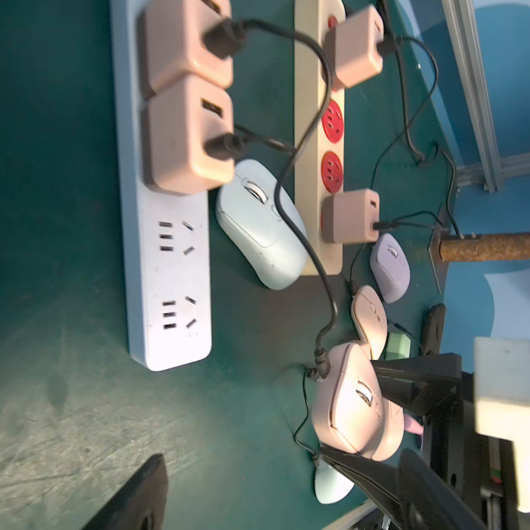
From the current fingertip position, the white power strip at 165,221 is reached by moving 6.6 cm to the left, 4.4 cm up and 10.2 cm forward.
The sideways correction needed to align the end effector with the beige power strip at 307,102 is 2.3 cm to the right.
By my estimate, the beige power strip at 307,102 is 27.1 cm from the camera.
